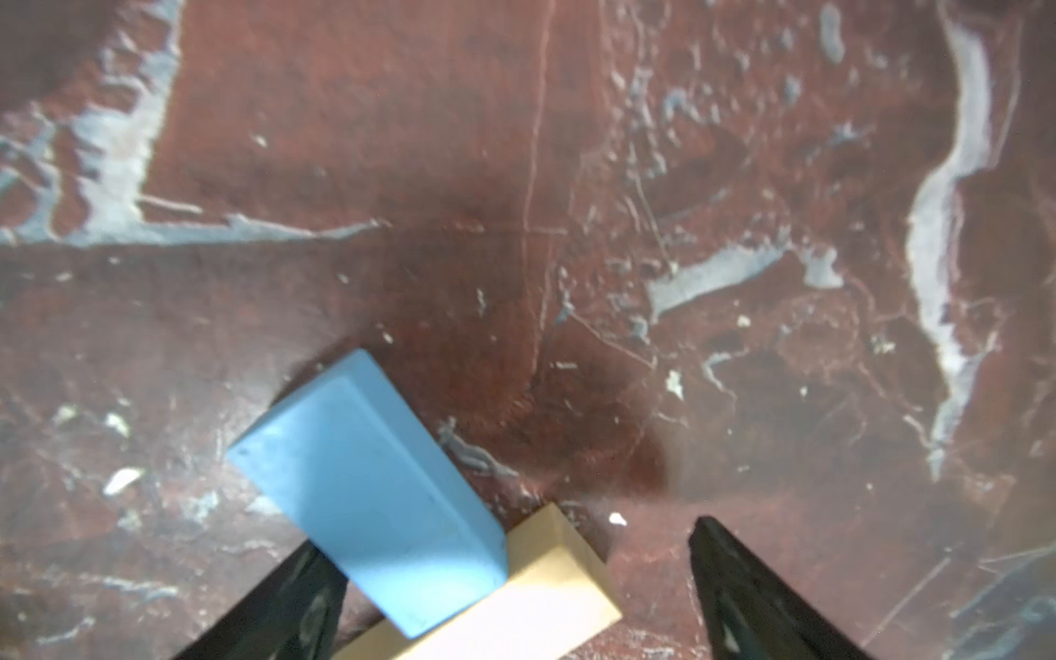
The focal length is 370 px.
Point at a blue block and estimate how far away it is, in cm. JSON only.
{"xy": [339, 452], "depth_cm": 7.3}
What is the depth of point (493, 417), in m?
0.09
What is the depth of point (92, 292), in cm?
7.5
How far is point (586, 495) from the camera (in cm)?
10.2
